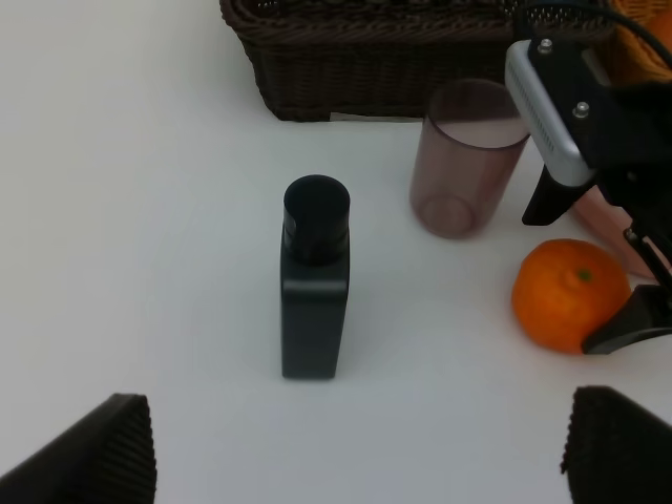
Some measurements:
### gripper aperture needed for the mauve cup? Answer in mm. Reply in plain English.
The mauve cup measures 62 mm across.

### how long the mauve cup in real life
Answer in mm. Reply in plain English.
The length of the mauve cup is about 115 mm.

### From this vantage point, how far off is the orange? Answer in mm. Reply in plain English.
Along the camera's viewing axis, the orange is 386 mm out.

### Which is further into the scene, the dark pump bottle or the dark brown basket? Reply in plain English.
Ranking the dark pump bottle and the dark brown basket by depth, the farther comes out as the dark brown basket.

